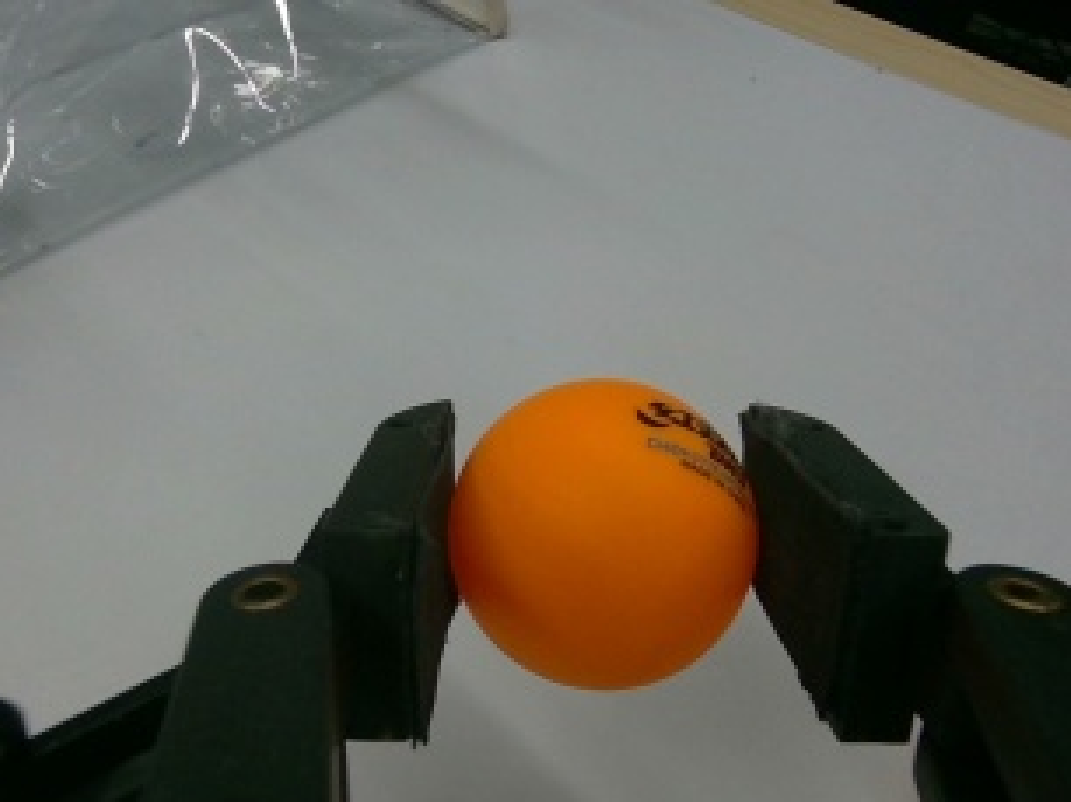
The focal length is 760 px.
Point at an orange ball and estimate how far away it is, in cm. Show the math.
Position in the image: (603, 530)
Edges: (603, 379), (603, 688)
Size in pixels = 688 - 379 = 309 px
Real size: about 3.6 cm
Distance from the camera = focal length * real size / size in pixels = 760 * 3.6 / 309 = 8.9 cm
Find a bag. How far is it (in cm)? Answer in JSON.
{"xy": [131, 106], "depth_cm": 29.8}
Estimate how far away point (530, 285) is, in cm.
24.1
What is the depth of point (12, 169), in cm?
26.9
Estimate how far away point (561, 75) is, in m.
0.324
